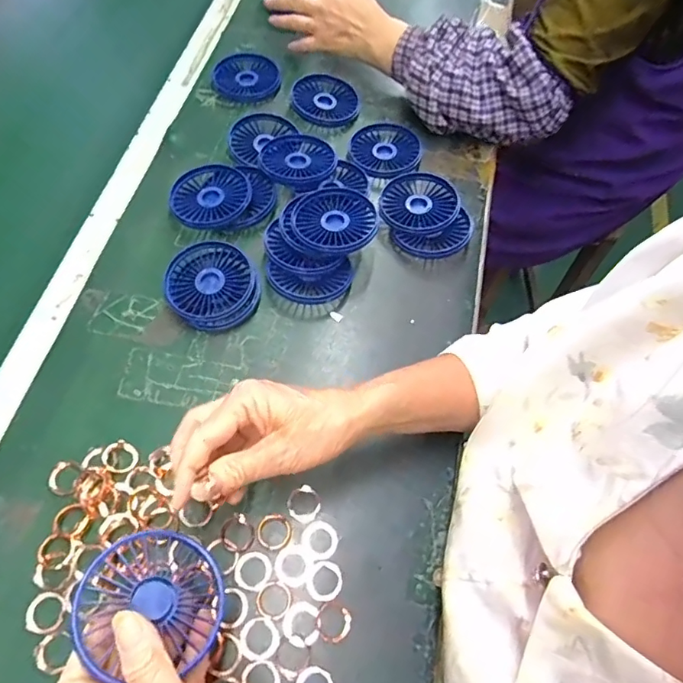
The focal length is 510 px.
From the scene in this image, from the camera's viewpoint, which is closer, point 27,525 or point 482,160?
point 27,525

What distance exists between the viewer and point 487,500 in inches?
13.25

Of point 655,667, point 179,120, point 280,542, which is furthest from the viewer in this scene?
point 179,120

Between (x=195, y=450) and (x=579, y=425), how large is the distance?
0.765 ft

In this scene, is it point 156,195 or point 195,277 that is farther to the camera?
point 156,195

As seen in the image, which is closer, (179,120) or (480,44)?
(480,44)

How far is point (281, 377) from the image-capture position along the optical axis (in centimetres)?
49.3

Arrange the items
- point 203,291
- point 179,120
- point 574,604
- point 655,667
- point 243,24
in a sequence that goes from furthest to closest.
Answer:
1. point 243,24
2. point 179,120
3. point 203,291
4. point 574,604
5. point 655,667

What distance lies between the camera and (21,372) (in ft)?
1.557

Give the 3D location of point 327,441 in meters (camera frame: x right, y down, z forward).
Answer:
(-0.010, 0.068, 0.346)

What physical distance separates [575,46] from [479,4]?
328mm

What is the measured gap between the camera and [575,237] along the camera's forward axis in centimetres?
79.8

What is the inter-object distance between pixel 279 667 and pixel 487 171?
1.861 feet

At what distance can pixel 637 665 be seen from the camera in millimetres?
205

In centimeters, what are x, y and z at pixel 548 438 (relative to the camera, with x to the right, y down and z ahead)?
(12.4, 5.8, 30.7)

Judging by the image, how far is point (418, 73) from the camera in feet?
1.953

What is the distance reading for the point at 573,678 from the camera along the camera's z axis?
0.756ft

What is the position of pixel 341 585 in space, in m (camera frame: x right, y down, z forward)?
(0.000, 0.194, 0.407)

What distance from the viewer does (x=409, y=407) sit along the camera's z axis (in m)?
0.374

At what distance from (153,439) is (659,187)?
0.734 metres

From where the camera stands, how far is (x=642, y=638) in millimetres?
217

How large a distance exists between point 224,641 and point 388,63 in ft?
2.126
